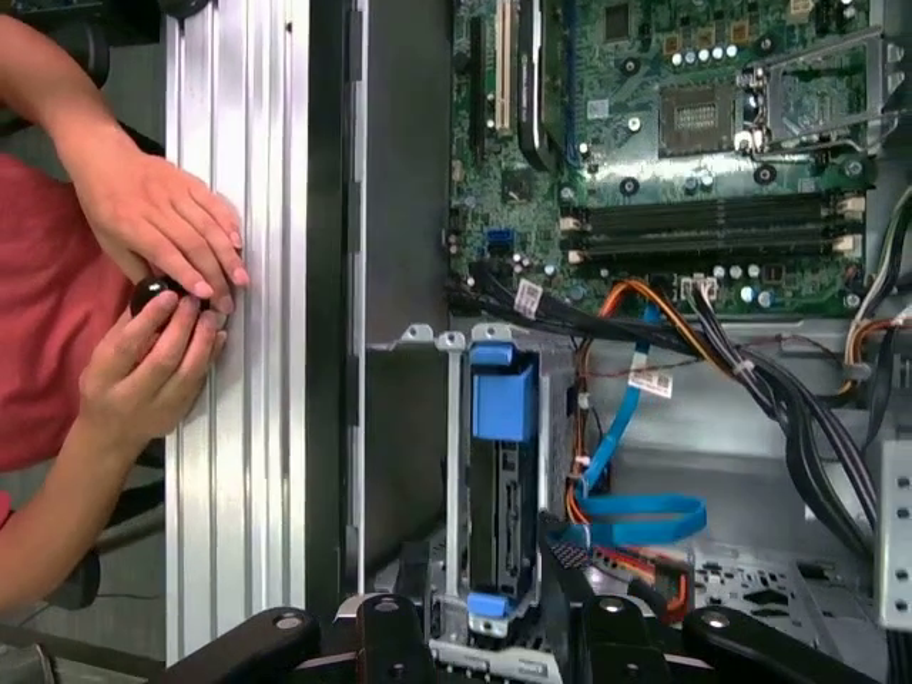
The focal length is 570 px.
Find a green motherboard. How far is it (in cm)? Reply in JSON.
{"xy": [609, 160], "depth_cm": 35.8}
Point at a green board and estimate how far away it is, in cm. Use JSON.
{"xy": [619, 106], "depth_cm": 35.5}
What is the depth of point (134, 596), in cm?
155.0
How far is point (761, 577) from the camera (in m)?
0.321
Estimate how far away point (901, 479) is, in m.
0.181
